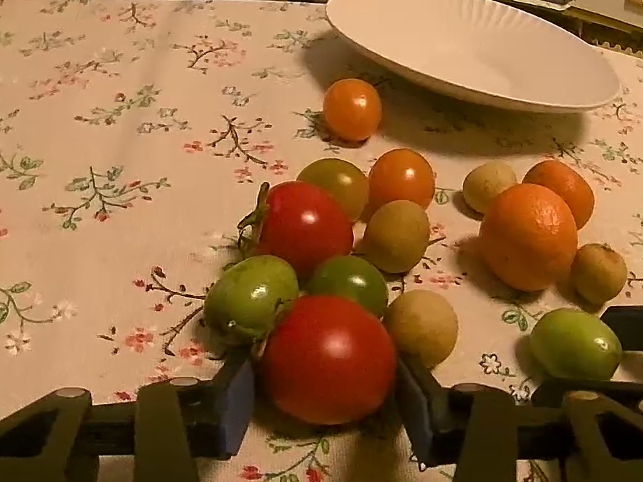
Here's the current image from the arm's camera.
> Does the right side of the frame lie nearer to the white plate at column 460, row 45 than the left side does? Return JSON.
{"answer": "yes"}
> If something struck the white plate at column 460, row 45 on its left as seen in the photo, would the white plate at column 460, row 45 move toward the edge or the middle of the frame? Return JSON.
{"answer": "the edge"}
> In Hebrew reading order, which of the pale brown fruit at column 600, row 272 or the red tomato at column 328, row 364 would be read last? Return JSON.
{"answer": "the red tomato"}
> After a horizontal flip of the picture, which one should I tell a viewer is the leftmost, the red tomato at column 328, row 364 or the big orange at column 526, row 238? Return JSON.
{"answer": "the big orange"}
